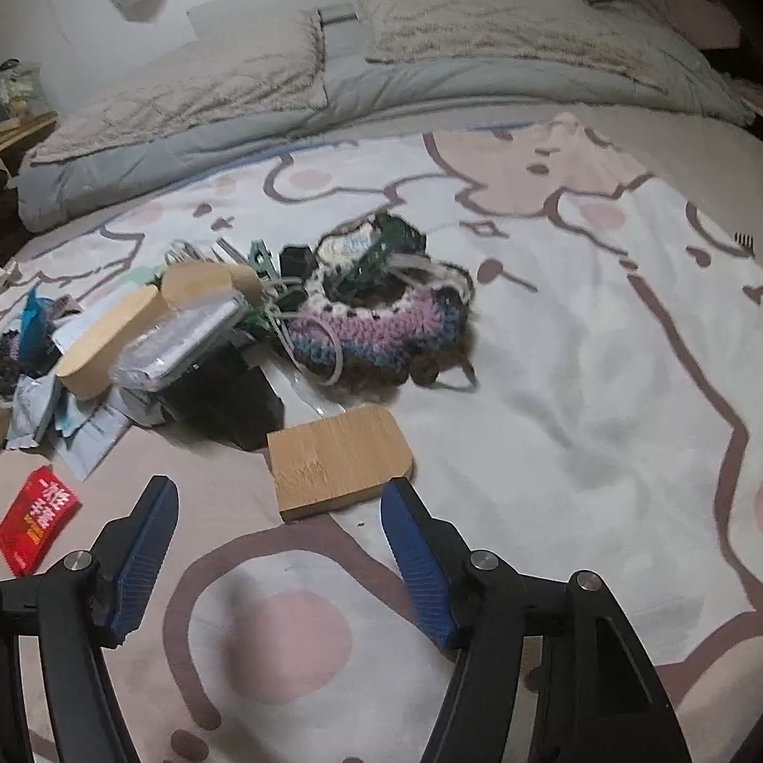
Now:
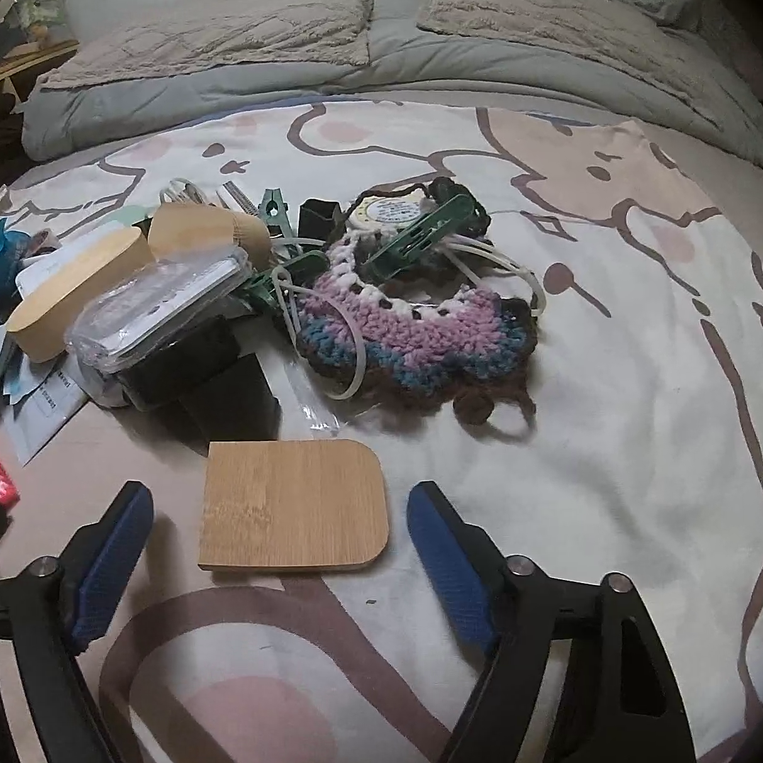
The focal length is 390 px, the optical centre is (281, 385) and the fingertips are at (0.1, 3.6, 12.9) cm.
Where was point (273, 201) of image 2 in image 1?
[259, 251]
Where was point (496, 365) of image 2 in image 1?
[442, 337]
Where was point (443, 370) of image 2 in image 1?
[403, 350]
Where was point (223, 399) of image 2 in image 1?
[242, 401]
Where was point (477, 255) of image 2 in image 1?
[415, 268]
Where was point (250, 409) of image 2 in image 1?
[262, 406]
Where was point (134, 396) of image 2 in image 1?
[172, 410]
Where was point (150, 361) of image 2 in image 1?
[183, 380]
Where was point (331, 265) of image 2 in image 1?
[308, 295]
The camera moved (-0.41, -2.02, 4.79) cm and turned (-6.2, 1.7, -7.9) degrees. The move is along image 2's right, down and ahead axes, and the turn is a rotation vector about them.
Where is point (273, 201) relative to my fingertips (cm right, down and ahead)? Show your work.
Same point in image 1: (259, 251)
Lens distortion: small
With the camera's turn undone = (259, 251) rotated by (6.2, -1.7, 7.9) degrees = (269, 199)
Disparity in x = 269 - 273 = -4 px, too small to triangulate
Depth by eye ~ 19.8 cm
Right of the camera ~ -0.4 cm
Down from the camera ~ -10.1 cm
Offset = (right, down, depth) - fingertips = (-0.4, -10.1, 19.8) - (0.1, 3.6, 12.9) = (-0.5, -13.7, 6.9) cm
Between the fingers? no
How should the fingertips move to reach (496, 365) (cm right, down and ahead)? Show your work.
Same point in image 1: (442, 337)
Lens distortion: too large to triangulate
Depth by eye ~ 11.5 cm
Right of the camera ~ 7.1 cm
Down from the camera ~ -0.7 cm
Offset = (right, down, depth) - fingertips = (7.1, -0.7, 11.5) - (0.1, 3.6, 12.9) = (7.0, -4.3, -1.4) cm
Between the fingers? no
